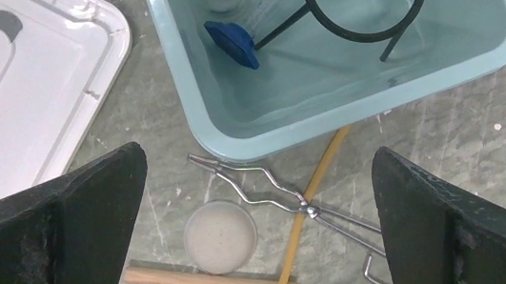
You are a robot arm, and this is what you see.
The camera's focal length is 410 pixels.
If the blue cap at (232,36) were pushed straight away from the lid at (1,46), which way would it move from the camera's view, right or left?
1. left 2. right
2.
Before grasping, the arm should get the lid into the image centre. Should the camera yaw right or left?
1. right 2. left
2.
